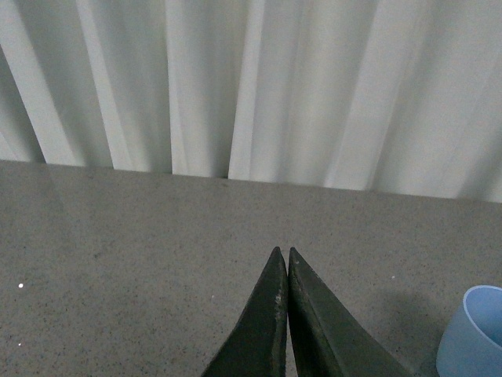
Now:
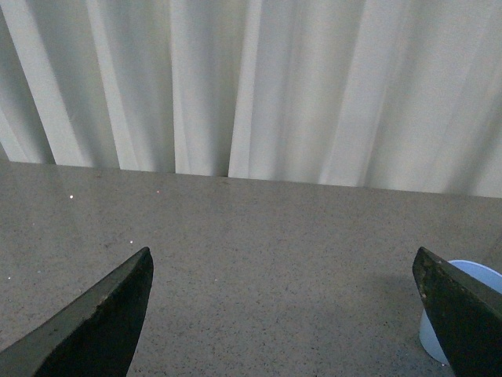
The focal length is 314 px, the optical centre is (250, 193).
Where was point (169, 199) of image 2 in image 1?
[165, 202]
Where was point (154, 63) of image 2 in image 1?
[148, 56]
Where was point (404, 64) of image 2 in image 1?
[420, 60]
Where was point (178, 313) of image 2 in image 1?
[171, 336]
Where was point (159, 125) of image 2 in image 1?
[155, 123]
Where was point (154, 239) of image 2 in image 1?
[148, 248]
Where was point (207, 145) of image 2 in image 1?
[205, 145]
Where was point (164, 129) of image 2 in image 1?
[160, 127]
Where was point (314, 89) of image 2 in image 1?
[321, 87]
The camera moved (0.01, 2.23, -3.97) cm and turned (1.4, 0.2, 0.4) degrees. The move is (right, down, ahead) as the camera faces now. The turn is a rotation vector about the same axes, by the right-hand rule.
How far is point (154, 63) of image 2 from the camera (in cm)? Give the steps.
In image 1: (148, 56)
Lens distortion: small
Corrected for the turn = (148, 56) rotated by (-1.4, -0.2, -0.4) degrees = (147, 66)
Disparity in x = 147 - 154 = -7 px, too small to triangulate
Depth by eye ≈ 60.6 cm
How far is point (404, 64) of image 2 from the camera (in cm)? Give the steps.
In image 1: (420, 60)
Lens distortion: small
Corrected for the turn = (420, 60) rotated by (-1.4, -0.2, -0.4) degrees = (416, 68)
Disparity in x = 416 - 404 = 12 px
Pixels from centre = 416 - 250 = 166 px
Depth = (focal length · move right - pixels from centre · move ahead) / disparity = (314 · 0.01 - 166 · (-3.97)) / 12 = (3.14 - (-659.02)) / 12 = 662.16 / 12 = 55.2 cm
